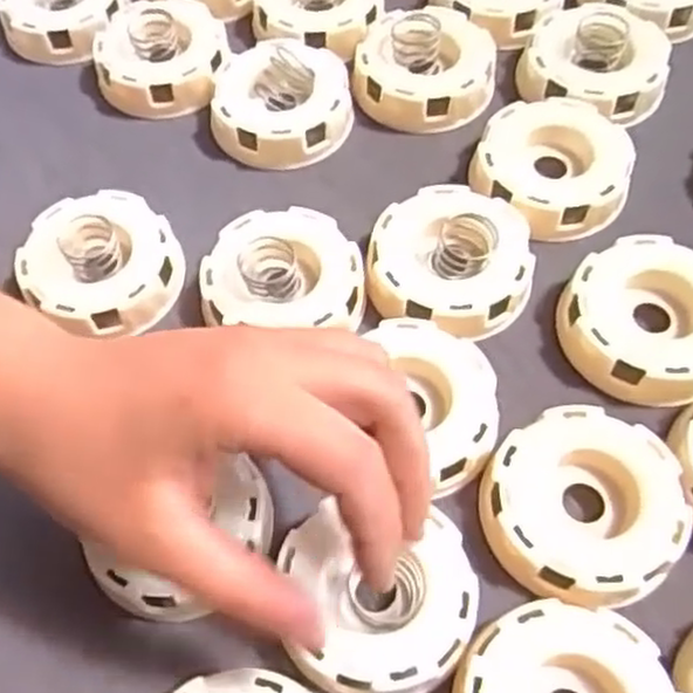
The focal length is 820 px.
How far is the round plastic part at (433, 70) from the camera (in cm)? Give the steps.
Edge pixels: (351, 70), (496, 70)
True size ~ 7.0 cm
Size in the image = 496 - 351 = 145 px
Distance = focal length * true size / size in the image = 820 * 7.0 / 145 = 39.6 cm
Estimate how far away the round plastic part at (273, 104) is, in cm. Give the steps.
Edge pixels: (210, 104), (353, 104)
True size ~ 6.8 cm
Size in the image = 353 - 210 = 143 px
Distance = focal length * true size / size in the image = 820 * 6.8 / 143 = 39.0 cm
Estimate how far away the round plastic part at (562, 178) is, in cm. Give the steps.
Edge pixels: (468, 167), (634, 167)
True size ~ 7.3 cm
Size in the image = 634 - 468 = 166 px
Distance = focal length * true size / size in the image = 820 * 7.3 / 166 = 36.1 cm
